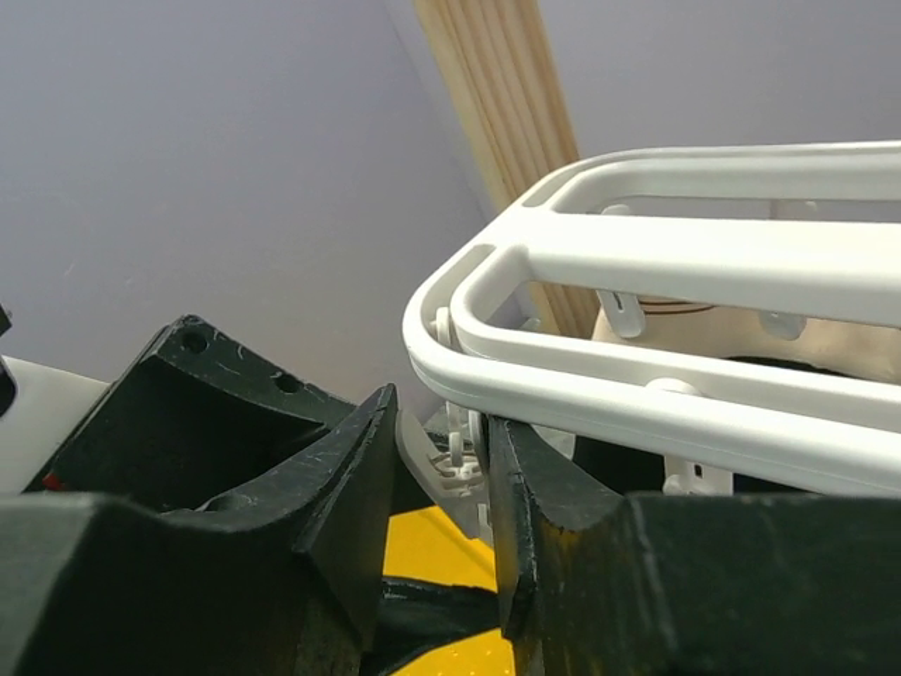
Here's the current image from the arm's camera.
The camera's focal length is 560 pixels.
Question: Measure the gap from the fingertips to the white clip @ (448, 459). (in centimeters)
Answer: Roughly 2.3 cm.

